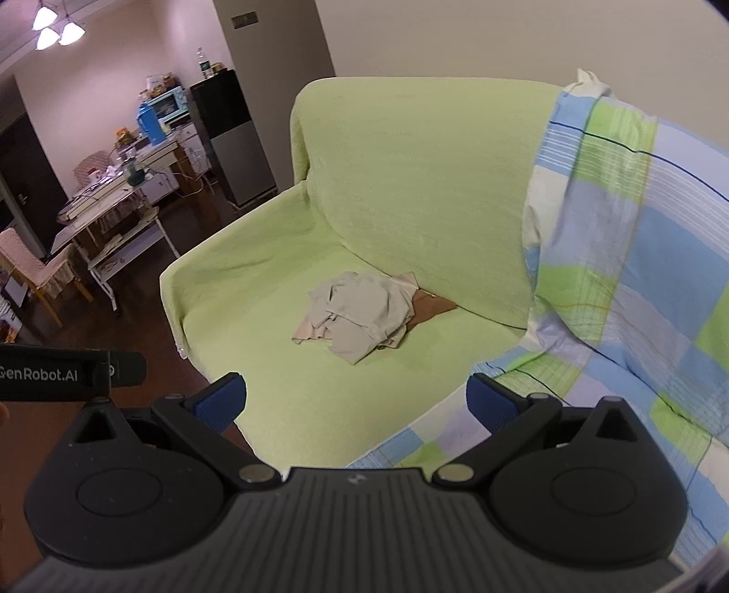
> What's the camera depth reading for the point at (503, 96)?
approximately 46.0 cm
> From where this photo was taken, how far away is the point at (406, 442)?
approximately 52.4 cm
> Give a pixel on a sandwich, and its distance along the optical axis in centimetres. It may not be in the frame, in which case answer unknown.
unknown
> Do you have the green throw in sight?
yes
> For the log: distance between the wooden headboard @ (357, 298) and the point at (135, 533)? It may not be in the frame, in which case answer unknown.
unknown
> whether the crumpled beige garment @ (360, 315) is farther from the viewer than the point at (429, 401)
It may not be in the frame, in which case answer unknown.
yes
